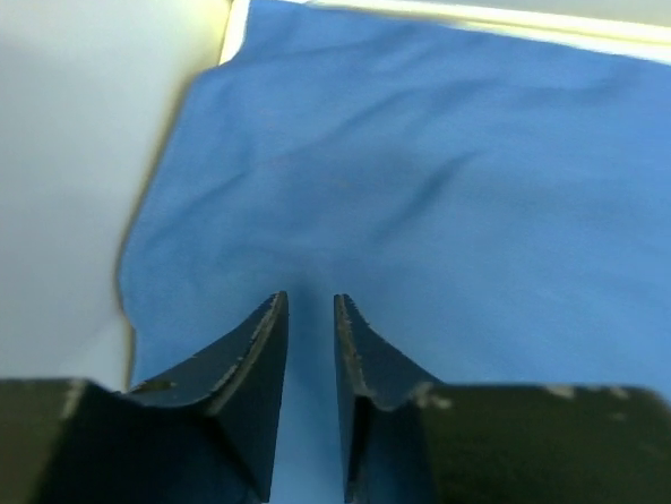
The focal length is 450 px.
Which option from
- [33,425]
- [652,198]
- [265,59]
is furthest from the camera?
[265,59]

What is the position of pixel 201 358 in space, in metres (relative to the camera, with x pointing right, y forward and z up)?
(-0.027, 0.089, -0.021)

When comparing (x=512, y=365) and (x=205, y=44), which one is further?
(x=205, y=44)

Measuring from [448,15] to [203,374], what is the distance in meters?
0.19

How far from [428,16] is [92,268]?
185 millimetres

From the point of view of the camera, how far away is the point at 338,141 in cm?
19.8

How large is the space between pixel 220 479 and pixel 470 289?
0.15 m

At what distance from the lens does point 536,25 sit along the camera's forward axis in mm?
193

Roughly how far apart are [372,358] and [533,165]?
0.14 meters

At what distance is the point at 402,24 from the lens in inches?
7.86

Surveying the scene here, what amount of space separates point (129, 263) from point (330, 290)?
0.10 m

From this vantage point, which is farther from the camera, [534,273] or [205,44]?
[205,44]

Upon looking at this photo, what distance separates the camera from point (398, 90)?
0.20 m

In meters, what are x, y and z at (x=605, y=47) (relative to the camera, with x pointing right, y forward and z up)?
(0.116, 0.190, 0.088)

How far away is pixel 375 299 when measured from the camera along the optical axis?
0.639ft

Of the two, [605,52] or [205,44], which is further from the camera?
[205,44]

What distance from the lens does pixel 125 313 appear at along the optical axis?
216mm

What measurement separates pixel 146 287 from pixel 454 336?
5.67 inches

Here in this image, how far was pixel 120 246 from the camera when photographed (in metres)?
0.20

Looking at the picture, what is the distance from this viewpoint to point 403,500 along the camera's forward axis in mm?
40

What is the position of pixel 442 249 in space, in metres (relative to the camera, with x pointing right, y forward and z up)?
(0.046, 0.192, 0.001)

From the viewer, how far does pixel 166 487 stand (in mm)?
50

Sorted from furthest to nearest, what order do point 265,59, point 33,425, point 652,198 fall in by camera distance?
point 265,59 > point 652,198 > point 33,425
